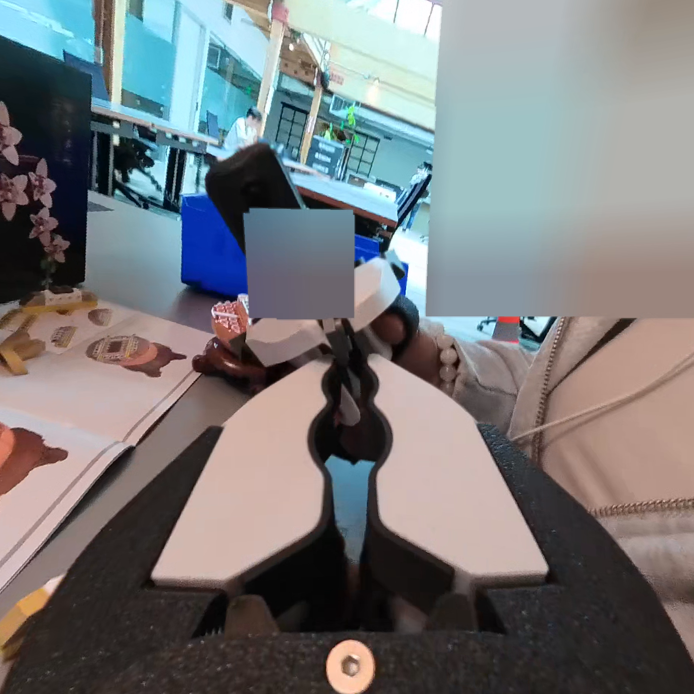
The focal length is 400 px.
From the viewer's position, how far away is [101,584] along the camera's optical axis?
6.0cm

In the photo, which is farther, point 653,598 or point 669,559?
point 669,559

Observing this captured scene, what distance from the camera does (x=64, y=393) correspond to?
26.8cm

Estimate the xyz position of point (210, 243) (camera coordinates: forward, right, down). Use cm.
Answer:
(49.5, -16.1, -11.9)

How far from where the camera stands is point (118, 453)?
8.89 inches

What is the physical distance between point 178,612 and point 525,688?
0.156ft

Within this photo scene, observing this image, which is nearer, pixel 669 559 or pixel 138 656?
pixel 138 656

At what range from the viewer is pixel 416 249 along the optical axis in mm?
3007

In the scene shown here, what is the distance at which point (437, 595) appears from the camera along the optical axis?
6.3cm

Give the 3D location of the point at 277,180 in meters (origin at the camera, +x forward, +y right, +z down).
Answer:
(0.231, -0.038, -0.089)

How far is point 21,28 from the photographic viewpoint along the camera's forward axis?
13.871ft

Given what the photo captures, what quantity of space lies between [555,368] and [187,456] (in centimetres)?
21.6

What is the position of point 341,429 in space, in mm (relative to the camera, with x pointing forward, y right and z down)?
(224, -3, 48)

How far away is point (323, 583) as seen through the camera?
19.3cm

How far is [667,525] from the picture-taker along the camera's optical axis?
14.4cm

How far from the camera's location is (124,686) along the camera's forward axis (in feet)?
0.146

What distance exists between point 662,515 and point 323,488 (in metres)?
0.148

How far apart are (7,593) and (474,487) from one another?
18.7 cm

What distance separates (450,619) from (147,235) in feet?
2.534

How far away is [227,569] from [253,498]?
0.015 meters
